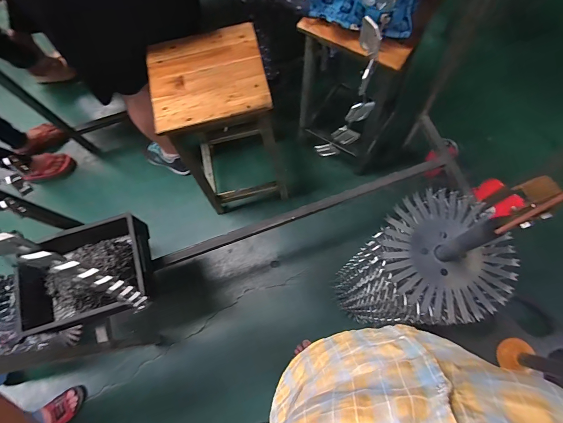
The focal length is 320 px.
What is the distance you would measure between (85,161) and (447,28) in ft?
5.67

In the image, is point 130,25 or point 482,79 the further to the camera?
point 482,79

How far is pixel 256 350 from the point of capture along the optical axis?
120.0cm

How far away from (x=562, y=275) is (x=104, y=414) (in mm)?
1824

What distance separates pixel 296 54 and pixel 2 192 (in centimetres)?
107.8

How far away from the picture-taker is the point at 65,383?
1224 millimetres

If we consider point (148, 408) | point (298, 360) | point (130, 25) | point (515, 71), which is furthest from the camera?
point (515, 71)

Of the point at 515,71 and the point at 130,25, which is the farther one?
the point at 515,71

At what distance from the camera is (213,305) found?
1.29m

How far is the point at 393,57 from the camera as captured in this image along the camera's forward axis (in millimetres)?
802

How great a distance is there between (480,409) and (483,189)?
3.560ft

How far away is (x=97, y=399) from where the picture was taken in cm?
117.4

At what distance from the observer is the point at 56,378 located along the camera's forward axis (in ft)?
4.08

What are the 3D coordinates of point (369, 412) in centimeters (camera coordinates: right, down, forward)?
(6.7, 15.2, 23.9)

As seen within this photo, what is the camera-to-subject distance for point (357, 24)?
79.0 centimetres

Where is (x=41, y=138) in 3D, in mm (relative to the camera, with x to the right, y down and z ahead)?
(-1094, -334, 1500)

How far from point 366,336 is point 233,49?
78.1 centimetres

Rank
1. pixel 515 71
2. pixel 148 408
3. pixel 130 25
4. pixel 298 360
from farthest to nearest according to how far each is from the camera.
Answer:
pixel 515 71 → pixel 148 408 → pixel 130 25 → pixel 298 360

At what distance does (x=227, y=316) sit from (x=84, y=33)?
1036mm

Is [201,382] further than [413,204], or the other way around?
[201,382]

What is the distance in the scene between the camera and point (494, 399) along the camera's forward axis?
0.739 ft

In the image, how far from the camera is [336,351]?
1.378ft

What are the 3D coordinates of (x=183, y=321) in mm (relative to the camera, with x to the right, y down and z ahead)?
(-388, 434, 1274)
